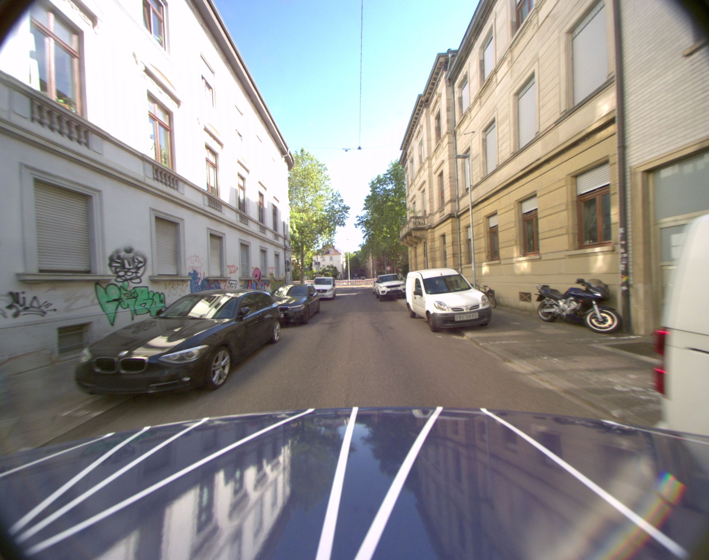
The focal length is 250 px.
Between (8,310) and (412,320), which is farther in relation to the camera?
(412,320)

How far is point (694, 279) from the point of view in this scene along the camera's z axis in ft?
4.20

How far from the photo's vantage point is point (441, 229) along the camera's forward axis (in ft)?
51.8

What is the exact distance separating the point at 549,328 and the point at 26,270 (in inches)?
456

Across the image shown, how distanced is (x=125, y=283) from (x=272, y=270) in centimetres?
1119

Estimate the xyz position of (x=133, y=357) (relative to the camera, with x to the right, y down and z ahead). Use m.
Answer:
(-2.88, 0.97, 3.22)

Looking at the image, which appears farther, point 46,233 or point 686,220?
point 46,233

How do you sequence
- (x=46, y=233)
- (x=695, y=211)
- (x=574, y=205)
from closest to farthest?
(x=695, y=211)
(x=46, y=233)
(x=574, y=205)

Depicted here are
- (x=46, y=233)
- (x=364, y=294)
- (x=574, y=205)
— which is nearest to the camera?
(x=46, y=233)

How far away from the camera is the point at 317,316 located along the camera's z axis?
1189 cm

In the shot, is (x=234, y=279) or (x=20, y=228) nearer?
(x=20, y=228)

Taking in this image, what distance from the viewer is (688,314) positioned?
1.30m

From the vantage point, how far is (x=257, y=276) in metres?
15.1

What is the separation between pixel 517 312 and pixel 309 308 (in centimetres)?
767

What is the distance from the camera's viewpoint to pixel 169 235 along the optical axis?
830 cm

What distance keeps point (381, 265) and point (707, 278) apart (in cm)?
6874

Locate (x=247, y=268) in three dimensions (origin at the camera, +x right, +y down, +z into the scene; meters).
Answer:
(-6.07, -0.79, 13.99)

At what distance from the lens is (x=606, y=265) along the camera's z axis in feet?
19.3

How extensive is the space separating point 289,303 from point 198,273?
3787mm

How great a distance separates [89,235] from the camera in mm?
5707

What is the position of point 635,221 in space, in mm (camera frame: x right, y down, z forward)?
(5598, -1225, 4976)

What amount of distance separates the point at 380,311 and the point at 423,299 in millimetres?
5197

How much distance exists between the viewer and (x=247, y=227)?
45.8 ft
